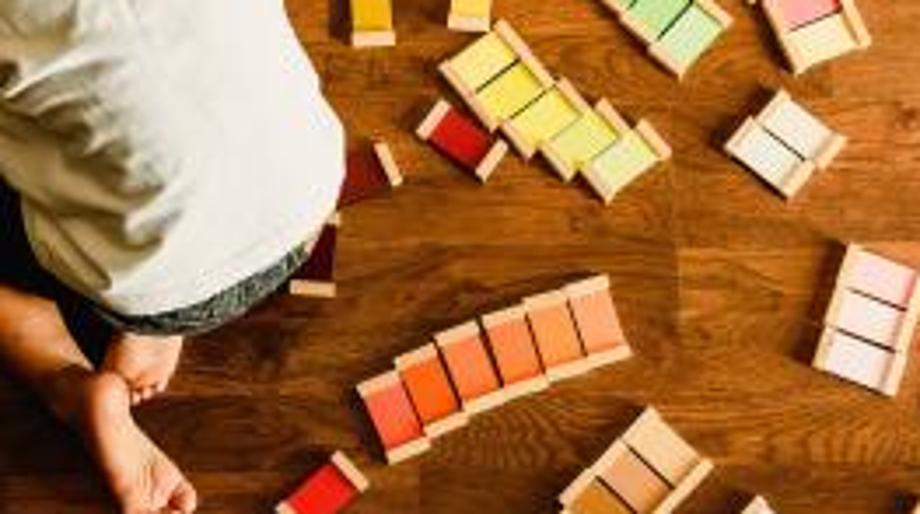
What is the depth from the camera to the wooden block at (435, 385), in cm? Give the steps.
Edge pixels: (412, 350), (449, 432)
Actual size parallel to the image plane ~ 9.4 cm
Apparent size = sqrt((449 - 412)**2 + (432 - 350)**2) = 90 px
Focal length ~ 1430 px
Depth = focal length * actual size / apparent size = 1430 * 9.4 / 90 = 149.4 cm
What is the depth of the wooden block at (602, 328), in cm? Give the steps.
Edge pixels: (585, 277), (611, 363)
Actual size parallel to the image plane ~ 9.6 cm
Apparent size = sqrt((611 - 585)**2 + (363 - 277)**2) = 90 px
Depth = focal length * actual size / apparent size = 1430 * 9.6 / 90 = 152.5 cm
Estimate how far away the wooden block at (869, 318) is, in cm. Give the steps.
Edge pixels: (830, 305), (901, 330)
Actual size parallel to the image plane ~ 8.2 cm
Apparent size = sqrt((901 - 830)**2 + (330 - 305)**2) = 75 px
Depth = focal length * actual size / apparent size = 1430 * 8.2 / 75 = 156.3 cm
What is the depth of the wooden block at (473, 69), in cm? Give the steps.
Edge pixels: (450, 87), (517, 40)
Actual size parallel to the image plane ~ 9.0 cm
Apparent size = sqrt((517 - 450)**2 + (87 - 40)**2) = 82 px
Depth = focal length * actual size / apparent size = 1430 * 9.0 / 82 = 157.0 cm
